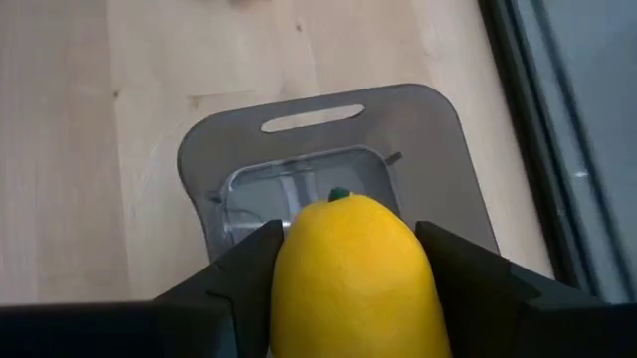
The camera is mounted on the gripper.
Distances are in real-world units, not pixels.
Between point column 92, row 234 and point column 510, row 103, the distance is 0.324 m.
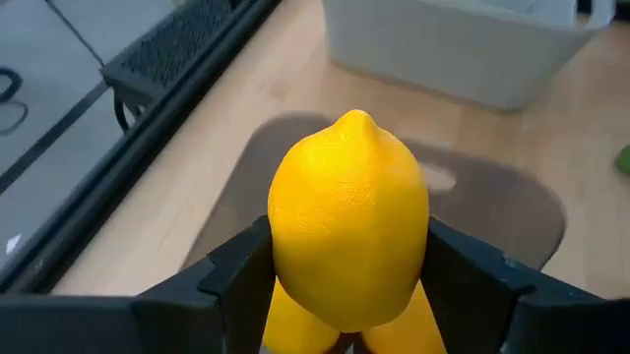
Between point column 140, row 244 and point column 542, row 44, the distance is 0.290 m.
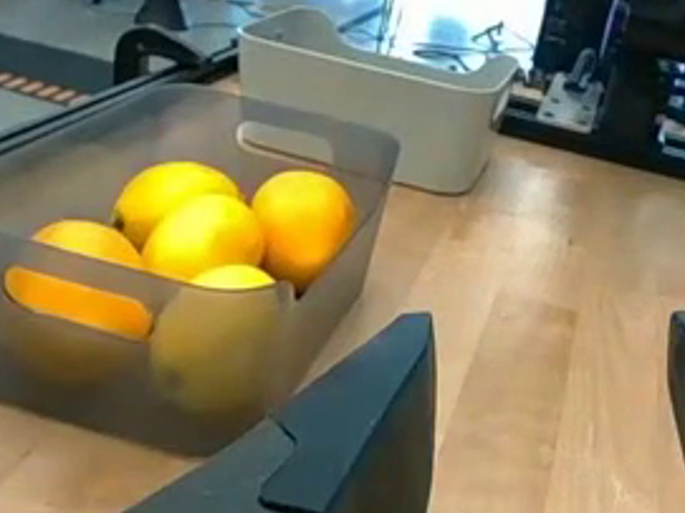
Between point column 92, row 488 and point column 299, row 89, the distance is 0.340 m.
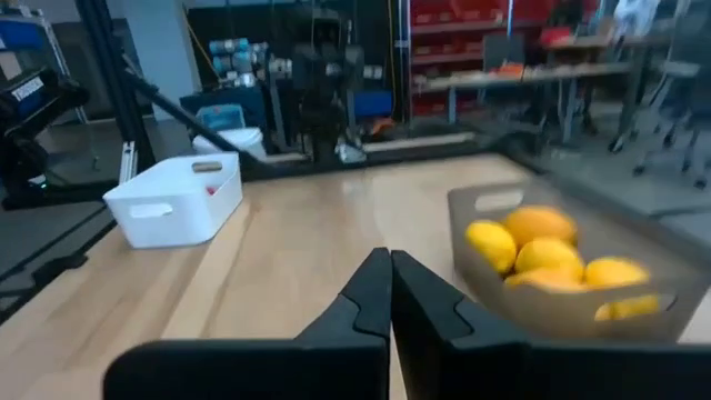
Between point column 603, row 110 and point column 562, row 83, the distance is 0.611 m.
